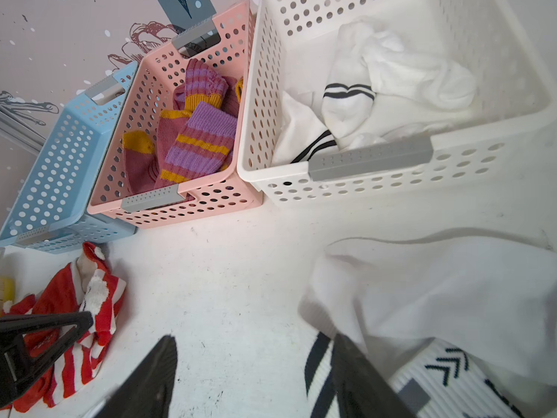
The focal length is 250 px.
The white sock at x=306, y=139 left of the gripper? nope
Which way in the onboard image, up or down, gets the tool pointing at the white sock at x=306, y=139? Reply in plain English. Up, in the camera frame.
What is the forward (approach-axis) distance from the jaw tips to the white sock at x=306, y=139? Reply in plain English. The white sock at x=306, y=139 is 225 millimetres ahead.
